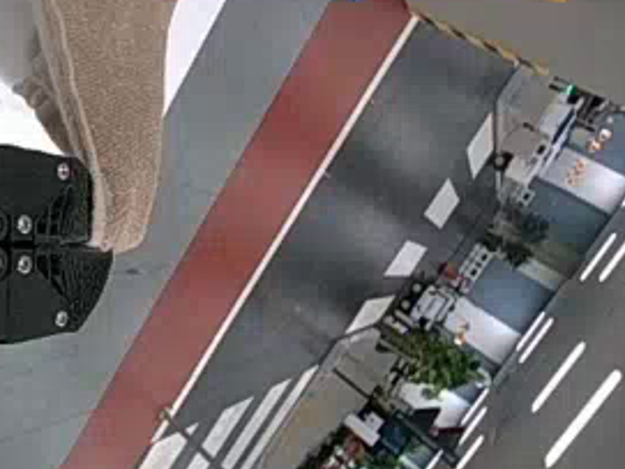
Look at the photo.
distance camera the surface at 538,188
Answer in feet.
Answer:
40.0
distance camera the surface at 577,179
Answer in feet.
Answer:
38.2
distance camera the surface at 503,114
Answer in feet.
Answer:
21.4
